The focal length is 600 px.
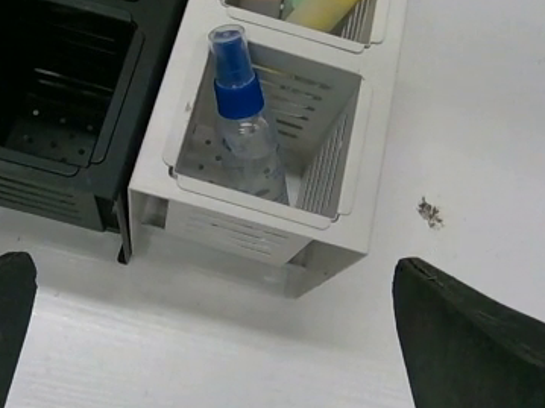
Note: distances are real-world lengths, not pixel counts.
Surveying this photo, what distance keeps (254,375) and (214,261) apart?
7.4cm

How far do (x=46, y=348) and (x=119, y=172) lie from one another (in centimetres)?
15.1

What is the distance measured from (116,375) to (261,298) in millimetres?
99

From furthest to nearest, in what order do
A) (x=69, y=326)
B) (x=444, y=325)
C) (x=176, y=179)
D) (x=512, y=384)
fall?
1. (x=69, y=326)
2. (x=176, y=179)
3. (x=444, y=325)
4. (x=512, y=384)

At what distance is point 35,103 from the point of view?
359mm

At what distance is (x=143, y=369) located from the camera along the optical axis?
0.347 metres

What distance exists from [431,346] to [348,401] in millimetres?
259

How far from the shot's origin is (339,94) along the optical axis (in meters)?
0.305

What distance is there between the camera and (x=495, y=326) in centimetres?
9.8

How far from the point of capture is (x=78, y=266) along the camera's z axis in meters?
0.358

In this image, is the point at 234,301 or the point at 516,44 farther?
the point at 516,44

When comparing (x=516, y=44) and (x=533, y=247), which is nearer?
(x=533, y=247)

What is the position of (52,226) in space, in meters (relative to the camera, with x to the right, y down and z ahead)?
(-0.138, 0.014, 0.363)

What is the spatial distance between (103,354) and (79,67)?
0.544 ft

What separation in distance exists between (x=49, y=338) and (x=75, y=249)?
5.6 cm

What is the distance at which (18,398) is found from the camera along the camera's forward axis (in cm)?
32.8

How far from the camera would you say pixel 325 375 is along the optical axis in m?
0.366

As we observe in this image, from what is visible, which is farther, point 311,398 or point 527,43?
point 527,43

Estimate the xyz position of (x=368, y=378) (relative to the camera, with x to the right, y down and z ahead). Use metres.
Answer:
(0.058, 0.108, 0.371)

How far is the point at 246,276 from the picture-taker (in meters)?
0.376

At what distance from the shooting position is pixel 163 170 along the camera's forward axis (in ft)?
0.824

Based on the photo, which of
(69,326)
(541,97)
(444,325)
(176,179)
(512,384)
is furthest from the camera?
(541,97)

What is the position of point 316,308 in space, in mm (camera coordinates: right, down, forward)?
(27, 66, 379)
